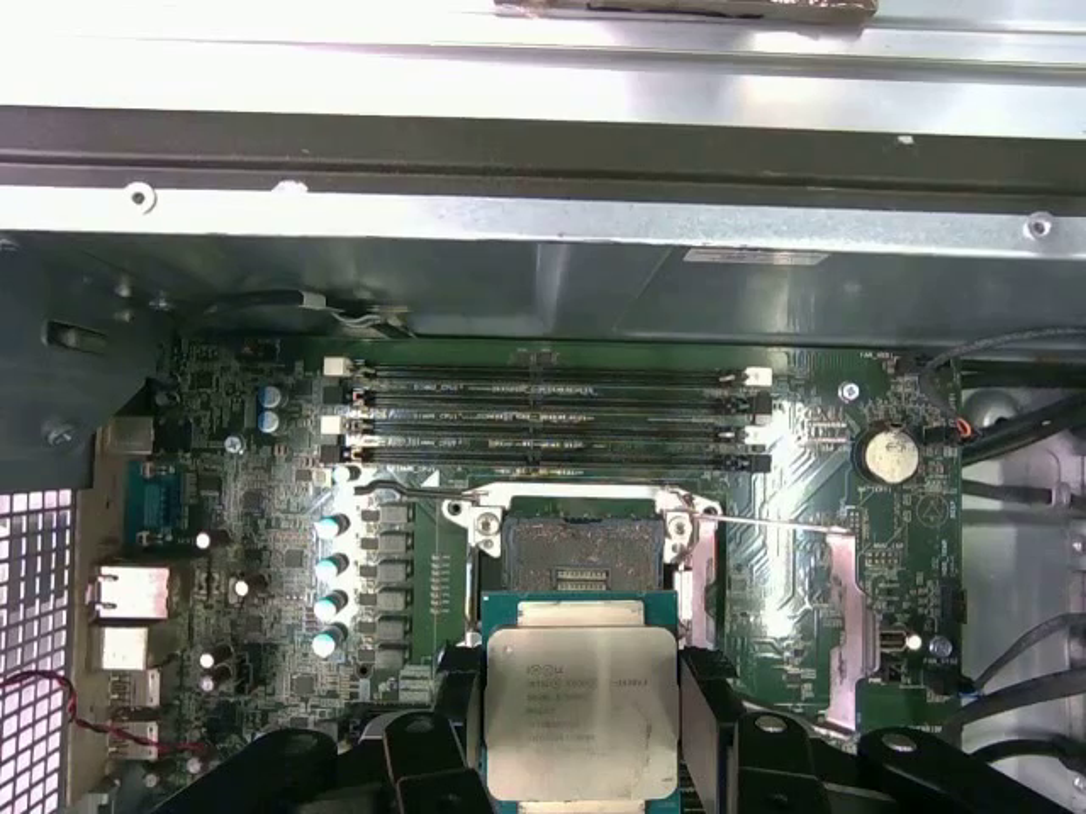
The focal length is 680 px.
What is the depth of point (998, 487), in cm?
26.7
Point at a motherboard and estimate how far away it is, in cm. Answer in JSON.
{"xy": [336, 492], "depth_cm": 24.9}
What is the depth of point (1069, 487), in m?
0.265
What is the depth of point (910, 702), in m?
0.250
